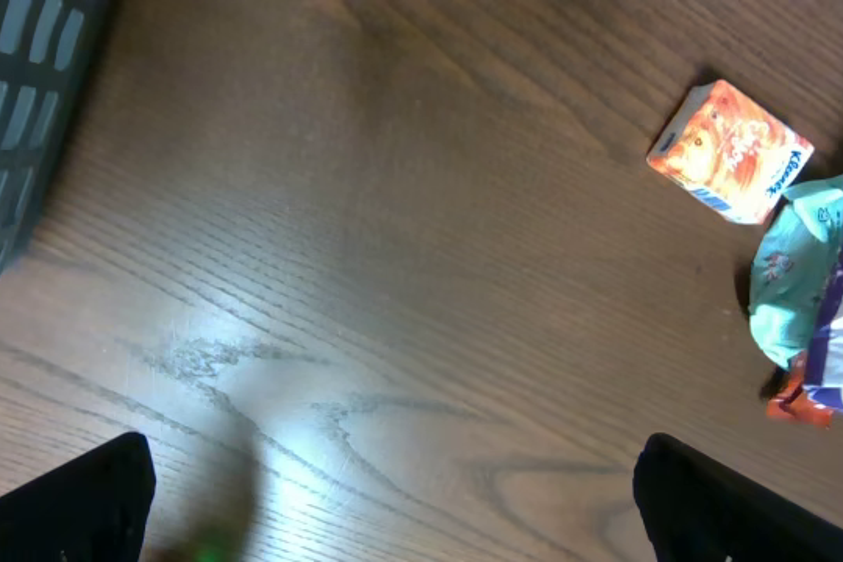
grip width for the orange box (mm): 74
